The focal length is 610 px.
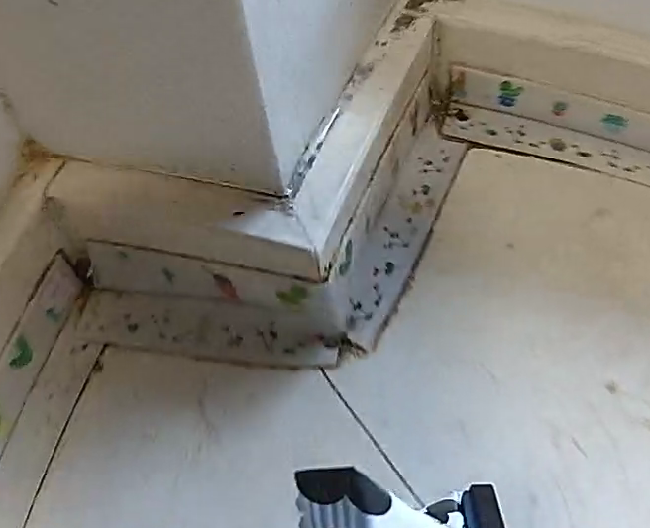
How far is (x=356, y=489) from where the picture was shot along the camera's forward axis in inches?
2.70

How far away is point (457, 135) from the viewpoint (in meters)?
0.174

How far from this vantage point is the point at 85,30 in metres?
0.105

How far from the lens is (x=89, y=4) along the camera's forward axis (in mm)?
101
